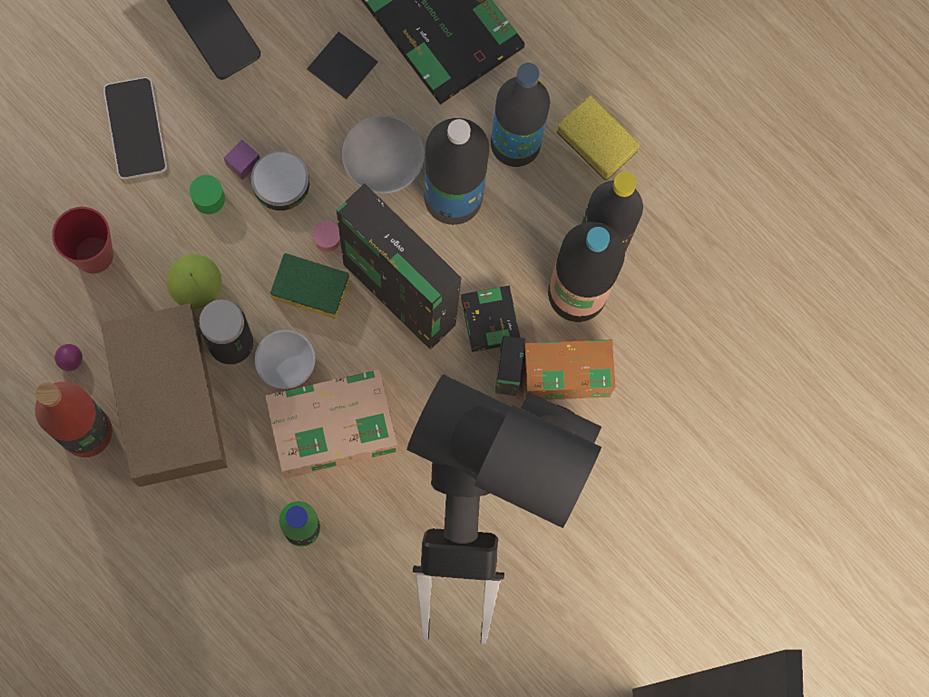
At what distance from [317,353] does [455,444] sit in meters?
0.569

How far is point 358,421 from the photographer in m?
2.679

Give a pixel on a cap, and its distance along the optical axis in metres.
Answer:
[327,236], 2.782 metres

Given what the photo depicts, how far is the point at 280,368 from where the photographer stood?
108.69 inches

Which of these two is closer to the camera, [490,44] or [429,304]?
[429,304]

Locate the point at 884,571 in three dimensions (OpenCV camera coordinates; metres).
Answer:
(0.607, 0.321, 2.730)

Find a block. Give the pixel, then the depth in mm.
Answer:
[241, 159], 2791 mm

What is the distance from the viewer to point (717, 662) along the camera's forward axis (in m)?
2.696

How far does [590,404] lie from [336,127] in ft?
1.851

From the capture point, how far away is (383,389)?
269.0cm

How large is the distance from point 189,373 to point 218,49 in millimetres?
519

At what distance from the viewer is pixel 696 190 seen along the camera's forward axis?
2.840m

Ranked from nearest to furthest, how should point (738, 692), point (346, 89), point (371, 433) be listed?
point (738, 692), point (371, 433), point (346, 89)

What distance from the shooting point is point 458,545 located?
2.322 metres

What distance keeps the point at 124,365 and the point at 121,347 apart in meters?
0.027

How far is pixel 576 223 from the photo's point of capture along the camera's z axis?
9.263 ft

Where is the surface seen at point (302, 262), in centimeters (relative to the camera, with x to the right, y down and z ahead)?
(-23.6, -12.5, 276.1)

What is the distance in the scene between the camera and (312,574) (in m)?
2.704

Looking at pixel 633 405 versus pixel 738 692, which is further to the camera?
pixel 633 405
